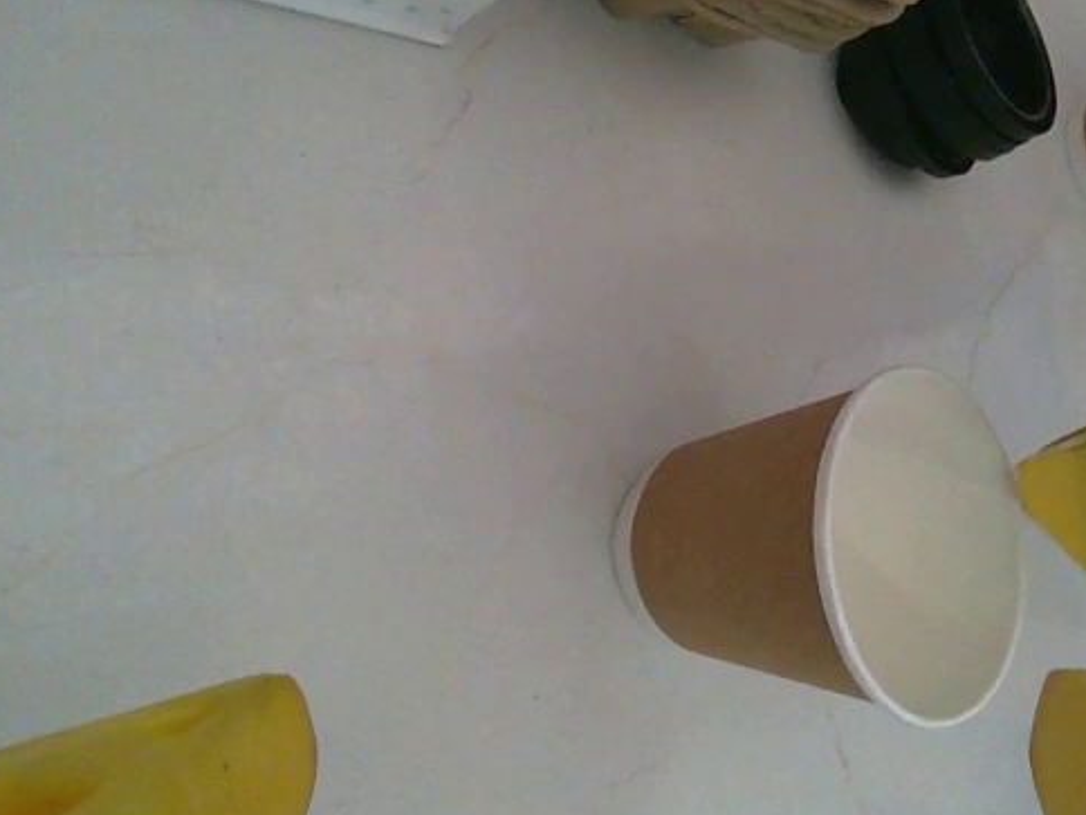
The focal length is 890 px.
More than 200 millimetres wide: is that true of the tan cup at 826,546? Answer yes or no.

No

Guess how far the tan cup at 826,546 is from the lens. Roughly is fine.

7 inches or so.

